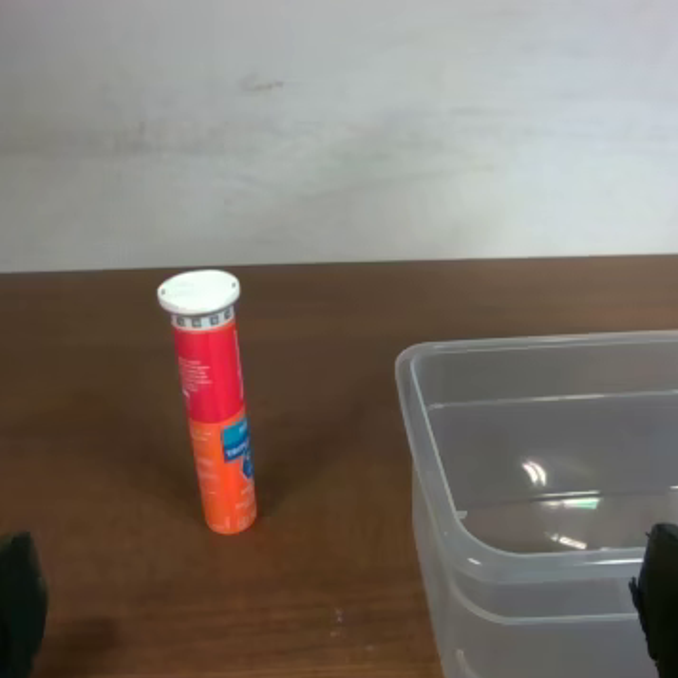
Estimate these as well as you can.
Q1. If the hand keeps moving straight where it points, how far until the fingertips are level with the container at pixel 593,435, in centimeters?
A1. 19.9 centimeters

Q2. Along the approach vector, what's the offset from the TCP to the white cap, in centimeters?
A2. 17.5 centimeters

Q3. Which way must you shift to be aligned with the container at pixel 593,435: left or right?
A3. Right

Q4. Is the white cap leftward or rightward of the gripper?
A4. Left

